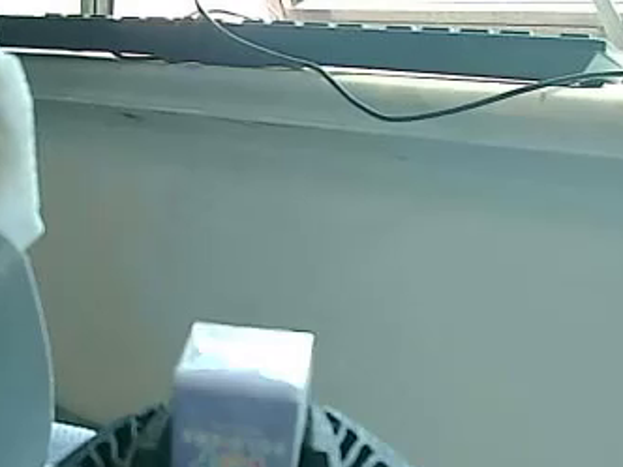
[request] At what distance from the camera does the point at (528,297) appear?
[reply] Looks like 437 millimeters.
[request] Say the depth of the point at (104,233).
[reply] I'd say 606 millimeters.
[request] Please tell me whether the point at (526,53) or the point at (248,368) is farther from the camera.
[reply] Farther: the point at (526,53)
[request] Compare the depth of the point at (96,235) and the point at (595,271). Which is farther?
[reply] The more distant is the point at (96,235).
